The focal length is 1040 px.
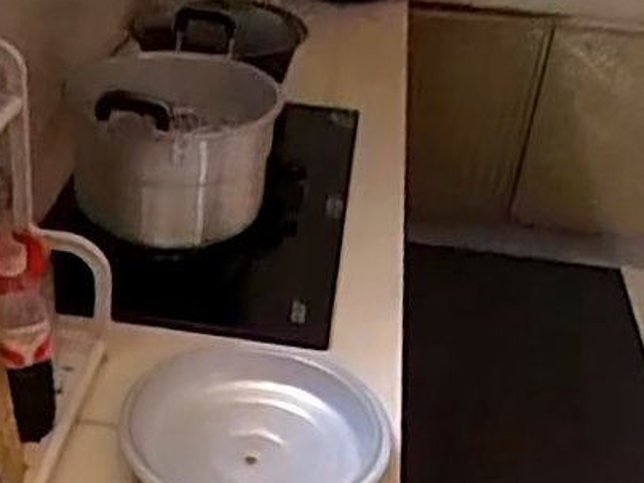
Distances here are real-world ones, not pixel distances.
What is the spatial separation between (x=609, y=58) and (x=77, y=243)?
1793 mm

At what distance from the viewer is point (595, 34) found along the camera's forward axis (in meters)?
2.561

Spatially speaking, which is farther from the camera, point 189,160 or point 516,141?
point 516,141

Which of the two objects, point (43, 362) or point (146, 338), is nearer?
point (43, 362)

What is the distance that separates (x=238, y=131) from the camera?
119.2 cm

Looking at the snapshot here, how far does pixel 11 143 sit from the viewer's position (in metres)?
1.036

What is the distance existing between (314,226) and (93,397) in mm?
645

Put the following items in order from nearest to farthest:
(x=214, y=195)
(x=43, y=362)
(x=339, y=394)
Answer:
(x=43, y=362) → (x=339, y=394) → (x=214, y=195)

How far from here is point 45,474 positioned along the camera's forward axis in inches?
39.74

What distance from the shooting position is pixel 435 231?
271.3cm

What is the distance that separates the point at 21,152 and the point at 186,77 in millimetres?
340

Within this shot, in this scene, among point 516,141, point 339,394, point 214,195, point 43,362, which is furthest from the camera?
point 516,141

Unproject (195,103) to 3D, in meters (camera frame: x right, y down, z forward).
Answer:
(-0.170, -0.185, 1.407)

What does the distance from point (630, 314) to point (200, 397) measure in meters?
1.885

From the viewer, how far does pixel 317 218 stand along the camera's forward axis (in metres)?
1.677

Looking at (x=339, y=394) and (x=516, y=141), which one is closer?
(x=339, y=394)

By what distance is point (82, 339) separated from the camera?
116.6 cm

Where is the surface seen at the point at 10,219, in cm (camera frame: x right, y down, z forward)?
(-33.7, -2.4, 110.4)

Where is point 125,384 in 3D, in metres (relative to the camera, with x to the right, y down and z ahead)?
(-0.229, 0.166, 1.191)

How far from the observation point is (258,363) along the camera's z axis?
113.6cm

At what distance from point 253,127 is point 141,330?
28.0 cm

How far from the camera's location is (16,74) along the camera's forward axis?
1045 mm

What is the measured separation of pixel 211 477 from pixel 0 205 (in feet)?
1.205
